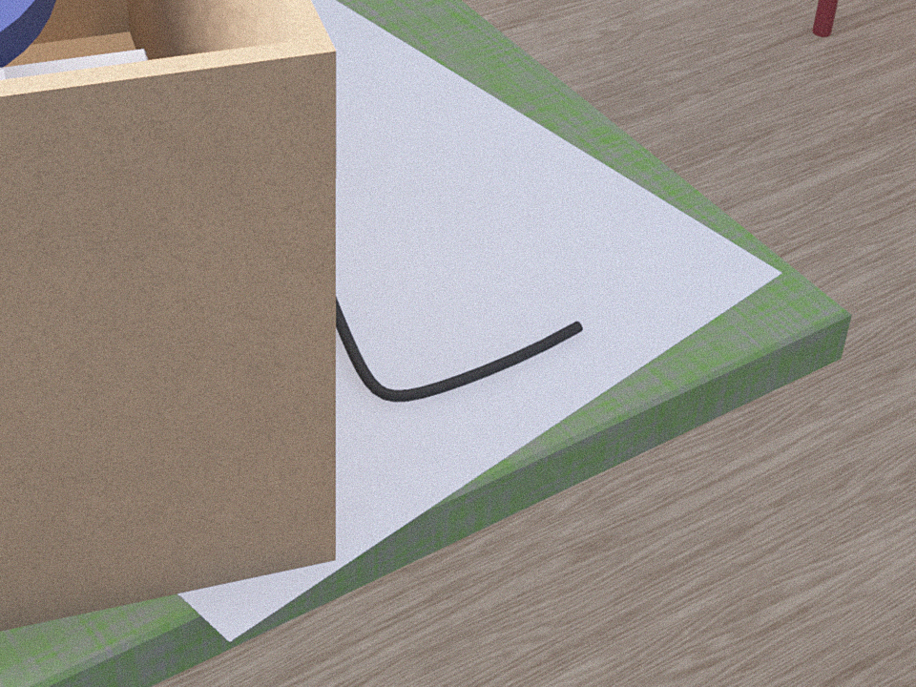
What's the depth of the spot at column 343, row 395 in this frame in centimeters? 73.7
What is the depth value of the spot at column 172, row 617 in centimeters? 64.8
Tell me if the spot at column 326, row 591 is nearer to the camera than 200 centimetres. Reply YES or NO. YES.
